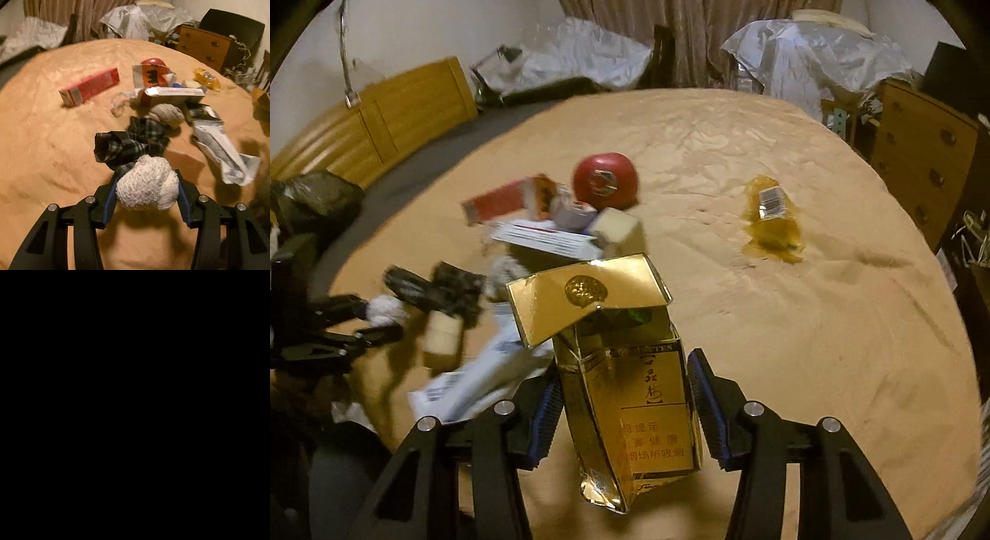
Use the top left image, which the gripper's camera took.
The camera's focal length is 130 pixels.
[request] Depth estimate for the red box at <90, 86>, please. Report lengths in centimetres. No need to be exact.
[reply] 22 centimetres.
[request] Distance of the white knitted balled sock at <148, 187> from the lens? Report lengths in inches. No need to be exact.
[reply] 3 inches.
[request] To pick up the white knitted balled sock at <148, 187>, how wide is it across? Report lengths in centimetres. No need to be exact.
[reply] 5 centimetres.
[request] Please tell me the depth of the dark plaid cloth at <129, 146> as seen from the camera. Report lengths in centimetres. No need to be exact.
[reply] 11 centimetres.
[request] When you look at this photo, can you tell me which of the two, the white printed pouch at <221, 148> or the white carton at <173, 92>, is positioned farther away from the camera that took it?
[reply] The white carton.
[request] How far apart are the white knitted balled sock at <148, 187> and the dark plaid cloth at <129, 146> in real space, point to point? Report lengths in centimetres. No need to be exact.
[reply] 4 centimetres.
